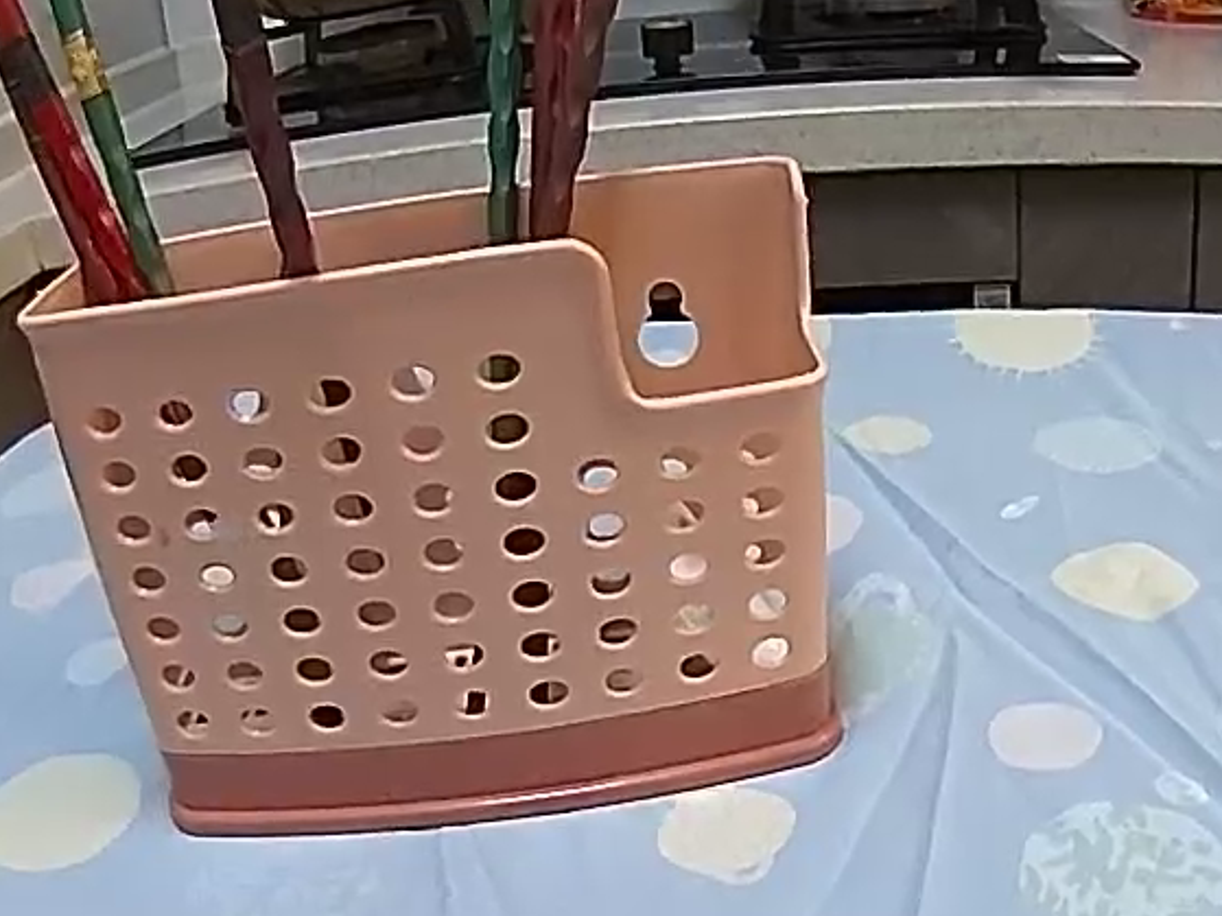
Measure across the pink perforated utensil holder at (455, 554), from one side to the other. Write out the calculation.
Physical size ≈ 15.6 cm
Edges: (404, 211), (495, 817)
Apparent size = √((495 − 404)² + (817 − 211)²) = 613 px
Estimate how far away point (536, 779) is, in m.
0.342
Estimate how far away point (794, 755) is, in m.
0.353
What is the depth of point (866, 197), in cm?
82.2
